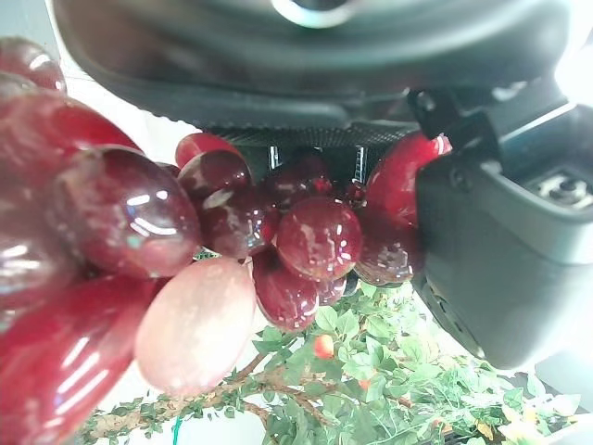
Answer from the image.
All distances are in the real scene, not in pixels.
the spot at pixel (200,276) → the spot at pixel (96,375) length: 3.3 cm
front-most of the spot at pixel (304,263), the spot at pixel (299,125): the spot at pixel (299,125)
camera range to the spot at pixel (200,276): 8.2 cm
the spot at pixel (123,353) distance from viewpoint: 7.3 cm
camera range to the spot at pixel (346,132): 7.1 cm
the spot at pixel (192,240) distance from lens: 8.0 cm
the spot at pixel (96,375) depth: 6.8 cm
